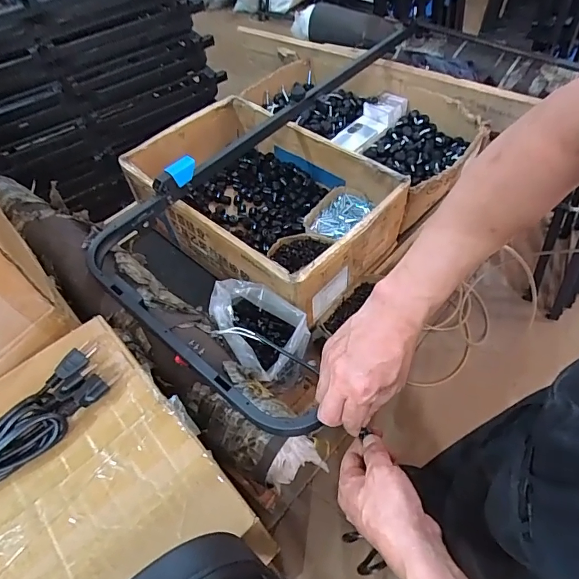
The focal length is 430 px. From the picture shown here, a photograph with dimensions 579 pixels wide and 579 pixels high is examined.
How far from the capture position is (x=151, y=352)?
61.9 centimetres

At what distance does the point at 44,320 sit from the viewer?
0.558 metres

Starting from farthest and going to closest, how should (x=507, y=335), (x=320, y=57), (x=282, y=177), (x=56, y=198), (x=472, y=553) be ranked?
(x=507, y=335) → (x=320, y=57) → (x=282, y=177) → (x=56, y=198) → (x=472, y=553)

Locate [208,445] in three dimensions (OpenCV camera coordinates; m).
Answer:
(-0.108, 0.209, 0.573)

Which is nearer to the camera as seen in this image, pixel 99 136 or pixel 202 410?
pixel 202 410

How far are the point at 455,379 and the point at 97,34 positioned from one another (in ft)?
5.548

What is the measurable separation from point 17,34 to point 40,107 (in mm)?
215

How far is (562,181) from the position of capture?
379 millimetres

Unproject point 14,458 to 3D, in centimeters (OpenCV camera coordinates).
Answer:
(-29.8, 18.4, 46.4)

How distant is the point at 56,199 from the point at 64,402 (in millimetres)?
539

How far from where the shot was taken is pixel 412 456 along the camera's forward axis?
139.9 centimetres

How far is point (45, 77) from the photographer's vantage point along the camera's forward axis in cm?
140.5

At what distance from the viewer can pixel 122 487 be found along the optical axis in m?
0.445

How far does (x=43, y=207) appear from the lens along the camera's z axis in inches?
33.44

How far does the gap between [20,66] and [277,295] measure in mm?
1262

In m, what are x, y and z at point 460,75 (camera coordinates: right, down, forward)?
(0.422, -0.527, 1.053)

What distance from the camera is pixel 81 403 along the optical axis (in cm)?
48.3

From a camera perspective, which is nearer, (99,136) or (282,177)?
(282,177)

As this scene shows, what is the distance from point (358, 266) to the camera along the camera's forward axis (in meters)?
0.852

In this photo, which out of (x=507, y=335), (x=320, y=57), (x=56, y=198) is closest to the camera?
(x=56, y=198)

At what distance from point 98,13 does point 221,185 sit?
860 millimetres

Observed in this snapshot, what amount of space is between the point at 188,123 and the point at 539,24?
0.845m
